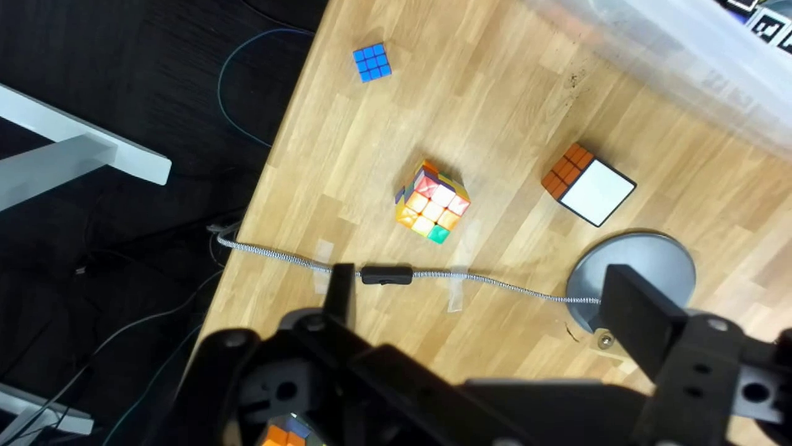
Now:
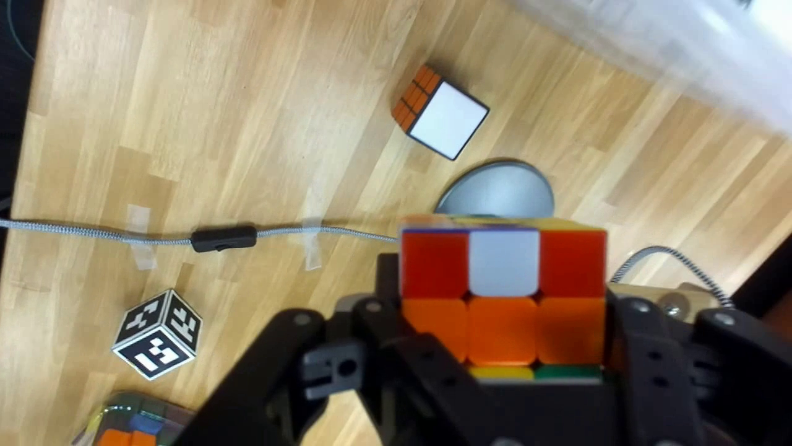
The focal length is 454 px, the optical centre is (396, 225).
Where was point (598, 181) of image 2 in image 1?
[745, 260]
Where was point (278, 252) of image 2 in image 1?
[427, 292]
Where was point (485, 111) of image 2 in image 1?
[632, 186]
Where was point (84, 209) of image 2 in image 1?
[287, 240]
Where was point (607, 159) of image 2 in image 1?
[757, 239]
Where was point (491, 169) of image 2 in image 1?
[631, 238]
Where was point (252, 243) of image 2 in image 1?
[408, 281]
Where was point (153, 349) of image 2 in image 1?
hidden
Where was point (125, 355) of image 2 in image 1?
hidden
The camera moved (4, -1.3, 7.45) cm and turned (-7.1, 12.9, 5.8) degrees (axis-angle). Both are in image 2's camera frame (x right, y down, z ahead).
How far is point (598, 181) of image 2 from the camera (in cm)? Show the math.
Match in image 1: (745, 260)
Lens distortion: small
With the camera's turn undone = (745, 260) rotated by (7.1, -12.9, -5.8) degrees = (604, 176)
Disparity in x = 604 - 598 = 6 px, too small to triangulate
Depth ≈ 52.9 cm
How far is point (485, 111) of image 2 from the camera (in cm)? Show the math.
Match in image 1: (632, 186)
Lens distortion: small
With the camera's turn undone = (632, 186) rotated by (7.1, -12.9, -5.8) degrees = (510, 117)
Disparity in x = 510 - 485 = 25 px
Pixels from centre = 510 - 396 = 114 px
Depth = (focal length * move right - pixels from centre * move ahead) / disparity = (454 * 4 - 114 * 7.45) / 25 = (1816 - 849.3) / 25 = 966.7 / 25 = 38.7 cm
